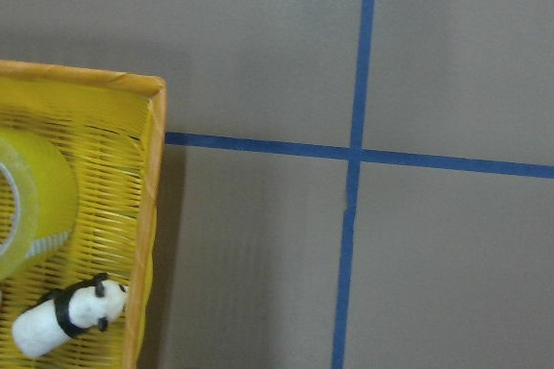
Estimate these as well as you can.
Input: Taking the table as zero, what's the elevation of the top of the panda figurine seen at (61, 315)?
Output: ~5.6 centimeters
